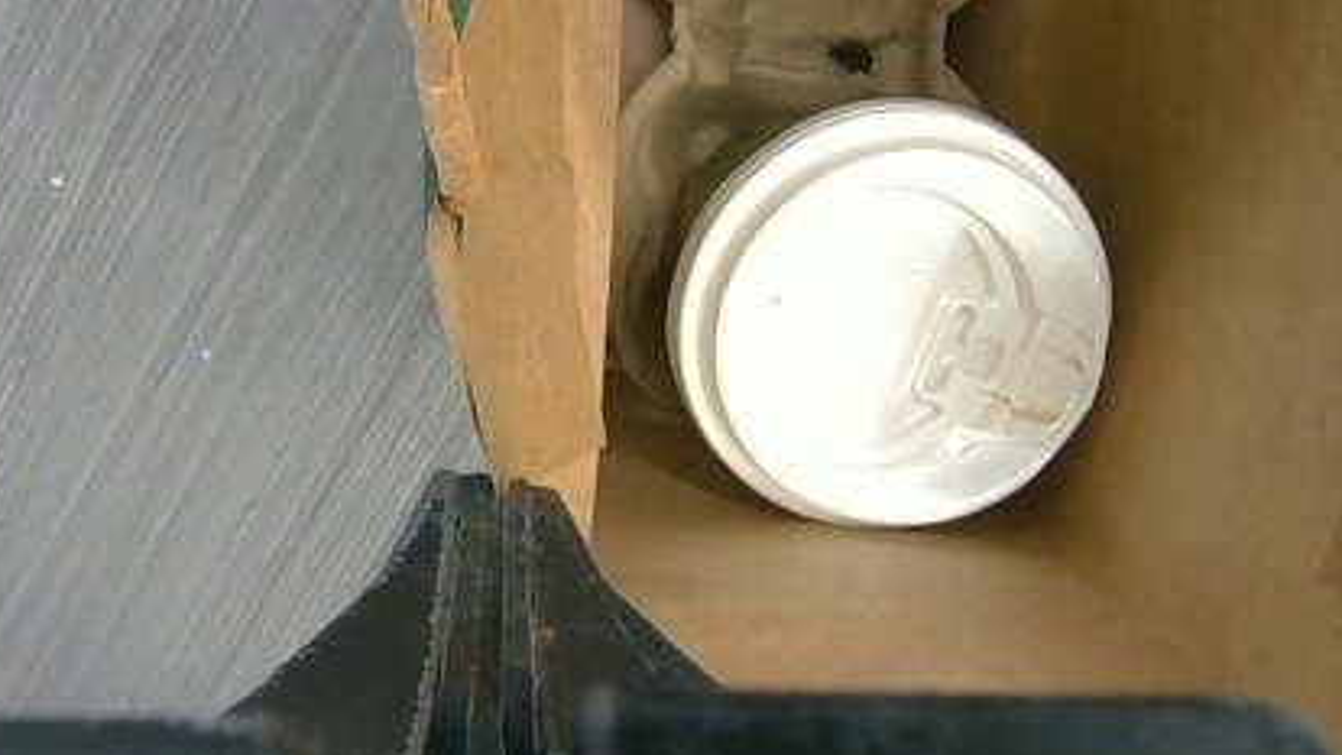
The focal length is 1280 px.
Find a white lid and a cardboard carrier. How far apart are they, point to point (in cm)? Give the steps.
White lid: pixel (893, 286), depth: about 25.3 cm
Cardboard carrier: pixel (1269, 17), depth: about 22.8 cm
Difference across the image: about 7.8 cm
Depth difference = 25.3 - 22.8 = 2.5 cm
Total distance = sqrt(difference across the image^2 + depth difference^2) = sqrt(7.8^2 + 2.5^2) = 8.2 cm
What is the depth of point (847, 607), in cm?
23.6
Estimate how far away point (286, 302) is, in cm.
40.8
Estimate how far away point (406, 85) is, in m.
0.395
